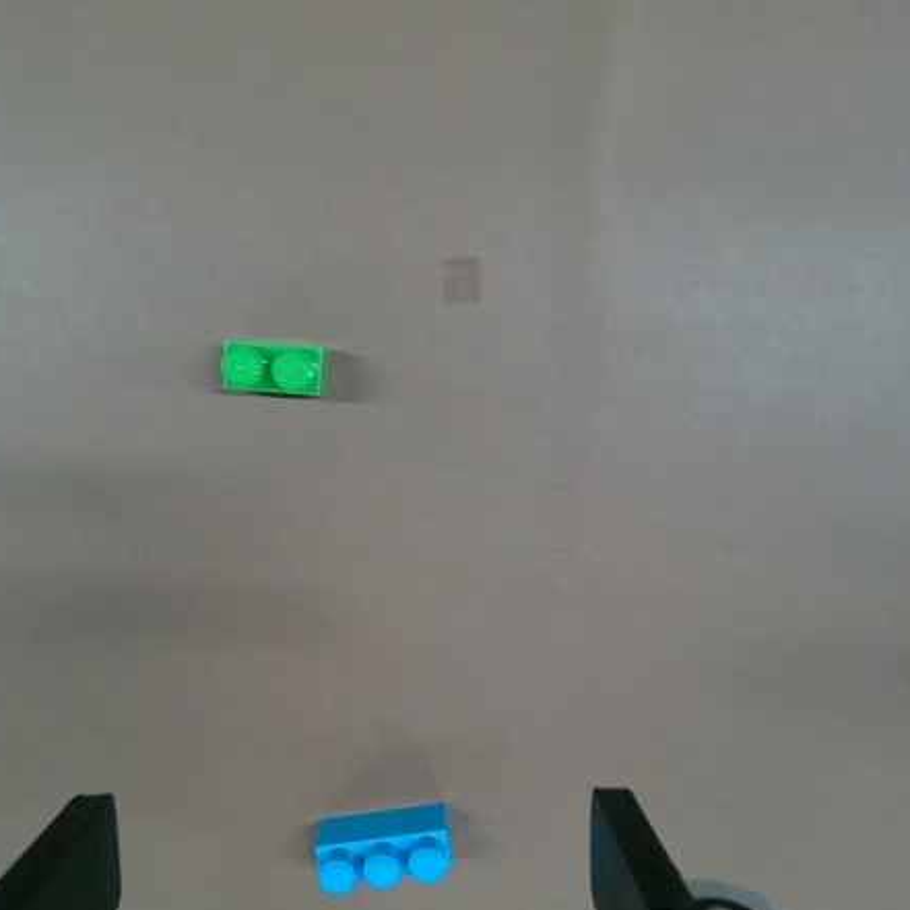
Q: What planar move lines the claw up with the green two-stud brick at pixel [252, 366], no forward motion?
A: left 8.7 centimeters; up 11.8 centimeters
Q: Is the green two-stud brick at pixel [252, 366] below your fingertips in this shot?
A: no
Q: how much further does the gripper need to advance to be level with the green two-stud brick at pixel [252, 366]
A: around 34.3 centimeters
